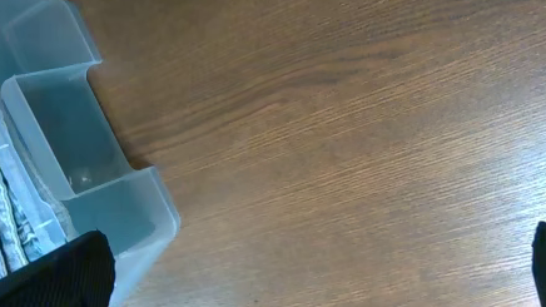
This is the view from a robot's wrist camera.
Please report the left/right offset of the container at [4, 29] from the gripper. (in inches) 10.8 inches to the left.
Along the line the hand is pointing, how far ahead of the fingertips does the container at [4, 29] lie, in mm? Still 287 millimeters.
